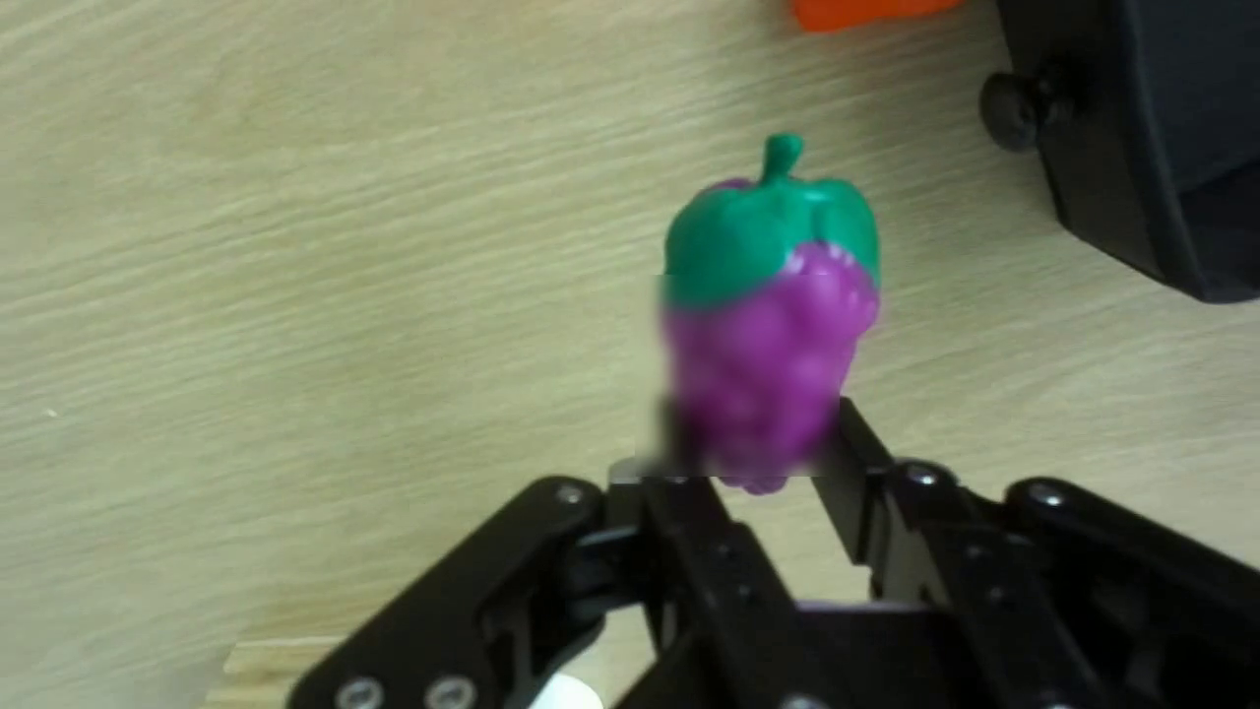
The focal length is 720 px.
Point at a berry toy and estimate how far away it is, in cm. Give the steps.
Location: (773, 321)
Edges: (665, 267), (855, 351)
Size in pixels = √((855 - 665)² + (351 - 267)²) = 208 px
Physical size ≈ 4.0 cm
Depth = focal length × physical size / size in pixels = 720 × 4.0 / 208 = 13.8 cm
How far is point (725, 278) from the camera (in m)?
0.13
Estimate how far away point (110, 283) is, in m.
0.27
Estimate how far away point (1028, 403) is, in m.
0.29
